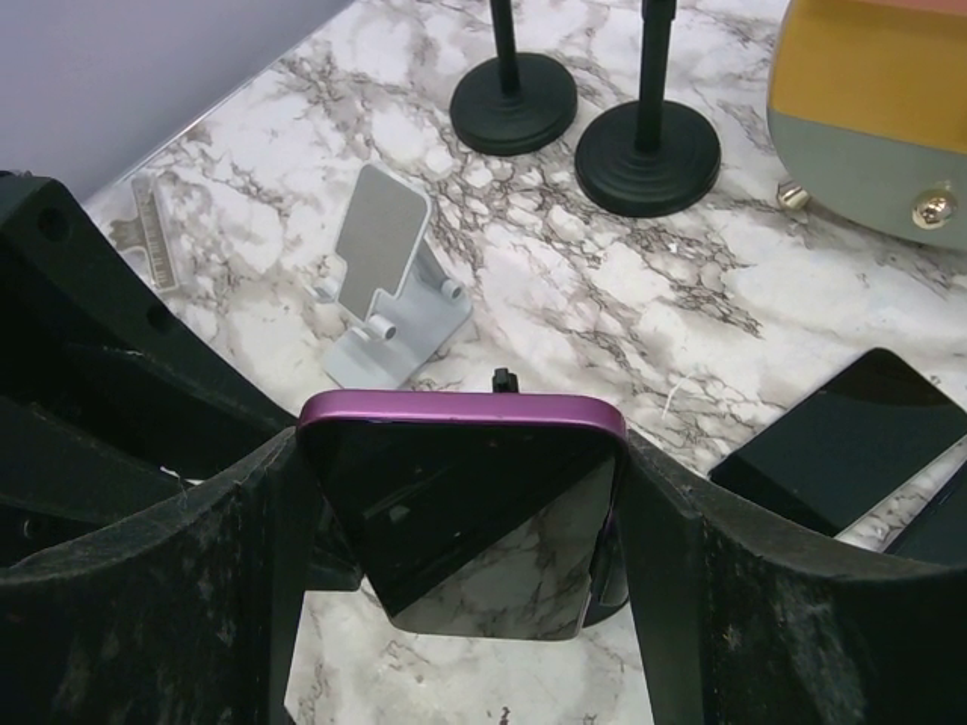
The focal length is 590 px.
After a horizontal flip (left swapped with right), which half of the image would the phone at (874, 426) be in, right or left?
left

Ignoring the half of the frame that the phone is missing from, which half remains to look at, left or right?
right

